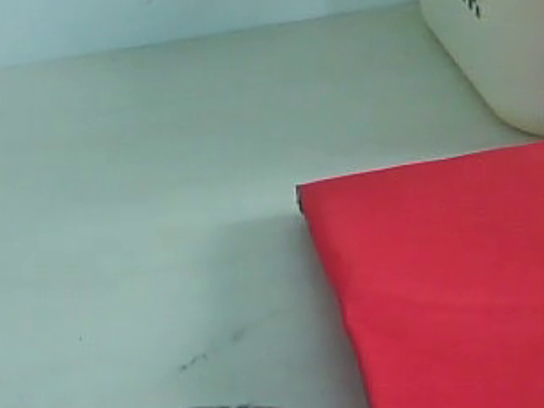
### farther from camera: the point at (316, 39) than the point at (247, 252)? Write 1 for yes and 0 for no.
1

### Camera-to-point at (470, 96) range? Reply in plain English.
The range from the camera to the point at (470, 96) is 21.1 inches.

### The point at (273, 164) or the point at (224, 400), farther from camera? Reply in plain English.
In terms of distance to the camera, between the point at (273, 164) and the point at (224, 400) the larger belongs to the point at (273, 164).

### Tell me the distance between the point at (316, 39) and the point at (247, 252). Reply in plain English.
The Euclidean distance from the point at (316, 39) to the point at (247, 252) measures 9.8 inches.

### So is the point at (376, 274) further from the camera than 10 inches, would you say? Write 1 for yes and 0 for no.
1

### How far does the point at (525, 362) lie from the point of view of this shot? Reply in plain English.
The z-distance from the camera to the point at (525, 362) is 13.1 inches.

